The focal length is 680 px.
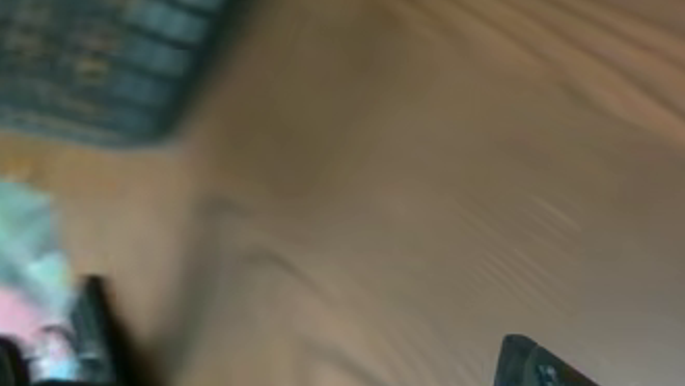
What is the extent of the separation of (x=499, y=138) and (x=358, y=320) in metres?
0.140

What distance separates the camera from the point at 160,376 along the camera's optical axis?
59.0 centimetres

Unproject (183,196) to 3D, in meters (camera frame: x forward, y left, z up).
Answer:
(0.649, 0.156, -0.003)

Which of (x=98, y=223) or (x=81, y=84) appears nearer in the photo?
(x=81, y=84)

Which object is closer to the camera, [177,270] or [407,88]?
[407,88]

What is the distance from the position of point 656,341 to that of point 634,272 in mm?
30

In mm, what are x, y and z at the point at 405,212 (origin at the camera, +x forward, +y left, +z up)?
(420, -37, -11)

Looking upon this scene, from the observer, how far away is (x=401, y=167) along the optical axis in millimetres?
434

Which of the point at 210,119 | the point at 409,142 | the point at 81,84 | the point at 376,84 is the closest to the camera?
the point at 409,142

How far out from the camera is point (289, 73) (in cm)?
56.0

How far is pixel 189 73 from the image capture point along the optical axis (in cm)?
65.0

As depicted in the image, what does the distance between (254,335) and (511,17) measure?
11.12 inches

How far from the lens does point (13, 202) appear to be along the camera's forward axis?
3.429 feet

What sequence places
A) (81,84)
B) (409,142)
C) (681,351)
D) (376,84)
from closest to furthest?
1. (681,351)
2. (409,142)
3. (376,84)
4. (81,84)

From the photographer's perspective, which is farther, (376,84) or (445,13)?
(376,84)

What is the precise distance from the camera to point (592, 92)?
1.141 feet

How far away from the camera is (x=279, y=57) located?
1.900ft

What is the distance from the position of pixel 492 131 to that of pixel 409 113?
68mm

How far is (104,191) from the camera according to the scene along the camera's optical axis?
2.680 feet

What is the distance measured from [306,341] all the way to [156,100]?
31.0cm

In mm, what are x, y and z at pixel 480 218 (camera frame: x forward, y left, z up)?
(378, -72, -13)

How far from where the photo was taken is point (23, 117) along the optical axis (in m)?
0.583

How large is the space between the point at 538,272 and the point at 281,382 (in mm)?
204
